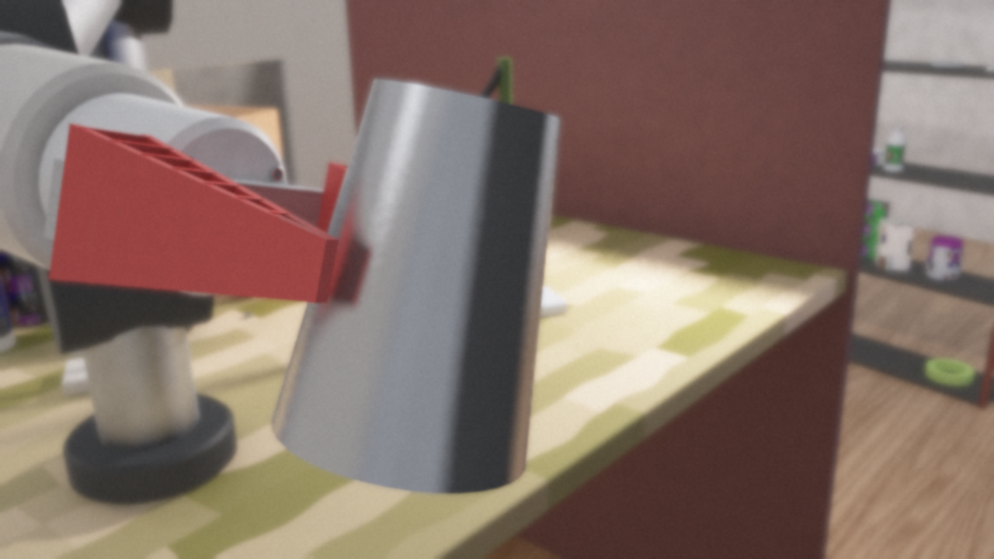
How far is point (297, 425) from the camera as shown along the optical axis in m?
0.20

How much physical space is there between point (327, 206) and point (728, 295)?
0.88m

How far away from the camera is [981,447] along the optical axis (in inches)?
80.57

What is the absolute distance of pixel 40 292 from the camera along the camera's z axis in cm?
104.5

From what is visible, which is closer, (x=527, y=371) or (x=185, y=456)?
(x=527, y=371)

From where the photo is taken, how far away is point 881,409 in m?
2.23

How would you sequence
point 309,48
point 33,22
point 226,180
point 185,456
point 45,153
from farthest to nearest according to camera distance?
point 309,48 > point 185,456 > point 33,22 > point 45,153 > point 226,180

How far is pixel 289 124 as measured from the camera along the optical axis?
192.3cm

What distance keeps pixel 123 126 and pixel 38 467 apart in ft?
1.96

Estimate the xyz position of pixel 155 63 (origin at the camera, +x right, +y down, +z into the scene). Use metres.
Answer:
(-1.557, -0.986, 3.977)

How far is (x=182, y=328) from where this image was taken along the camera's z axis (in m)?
0.71

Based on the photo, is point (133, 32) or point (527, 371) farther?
point (133, 32)

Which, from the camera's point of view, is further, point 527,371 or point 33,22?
point 33,22

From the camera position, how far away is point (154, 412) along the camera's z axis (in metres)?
0.69

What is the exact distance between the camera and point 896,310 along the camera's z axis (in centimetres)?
287.9

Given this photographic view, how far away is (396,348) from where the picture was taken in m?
0.19

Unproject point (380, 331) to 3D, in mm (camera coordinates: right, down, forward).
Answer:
(-26, 12, 194)

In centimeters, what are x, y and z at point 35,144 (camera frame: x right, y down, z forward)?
(-14.1, -4.1, 26.6)

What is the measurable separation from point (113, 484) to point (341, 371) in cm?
56.3

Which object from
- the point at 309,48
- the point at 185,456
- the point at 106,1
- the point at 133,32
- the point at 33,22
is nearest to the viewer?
the point at 33,22

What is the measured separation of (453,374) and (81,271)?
9.5 centimetres

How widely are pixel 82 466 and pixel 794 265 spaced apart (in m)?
0.91

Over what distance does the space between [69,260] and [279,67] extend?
1760 mm
